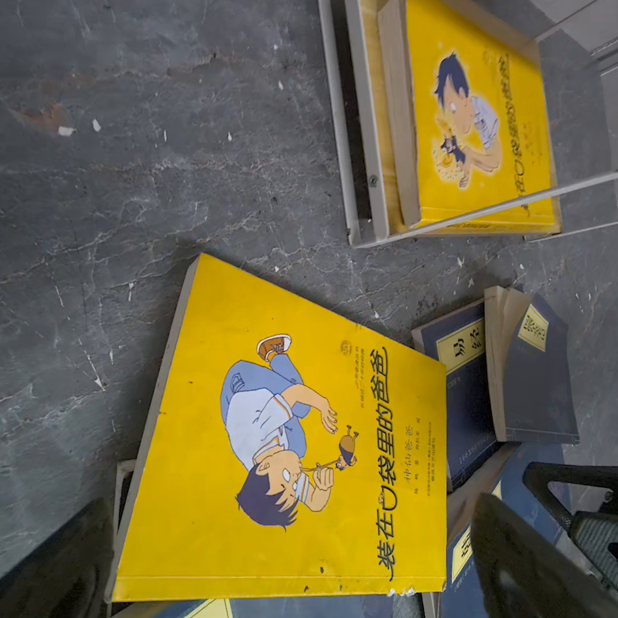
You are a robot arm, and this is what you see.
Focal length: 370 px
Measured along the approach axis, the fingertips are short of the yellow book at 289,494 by seven centimetres.
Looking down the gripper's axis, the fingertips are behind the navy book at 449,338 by twenty-one centimetres.
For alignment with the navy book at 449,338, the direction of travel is right.
